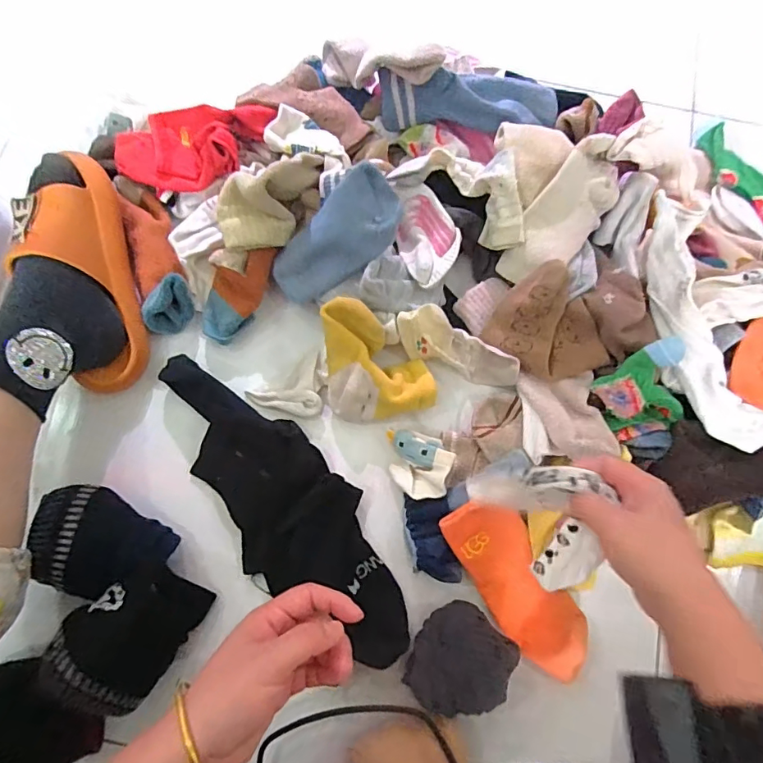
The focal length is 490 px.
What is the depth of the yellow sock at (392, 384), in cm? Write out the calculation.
Edge pixels: (321, 306), (426, 408)
True size ≈ 14.3 cm
Apparent size = √((426 - 321)² + (408 - 306)²) = 146 px
Depth = focal length × true size / apparent size = 490 × 14.3 / 146 = 48.0 cm
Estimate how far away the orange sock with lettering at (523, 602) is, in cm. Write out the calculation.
Edge pixels: (465, 504), (575, 678)
True size ≈ 18.6 cm
Apparent size = √((575 - 465)² + (678 - 504)²) = 206 px
Depth = focal length × true size / apparent size = 490 × 18.6 / 206 = 44.2 cm
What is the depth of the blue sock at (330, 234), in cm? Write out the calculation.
Edge pixels: (386, 179), (288, 299)
True size ≈ 15.2 cm
Apparent size = √((386 - 288)² + (299 - 179)²) = 155 px
Depth = focal length × true size / apparent size = 490 × 15.2 / 155 = 48.1 cm
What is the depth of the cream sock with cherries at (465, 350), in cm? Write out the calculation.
Edge pixels: (396, 321), (520, 370)
True size ≈ 13.3 cm
Apparent size = √((520 - 396)² + (370 - 321)²) = 133 px
Depth = focal length × true size / apparent size = 490 × 13.3 / 133 = 49.0 cm
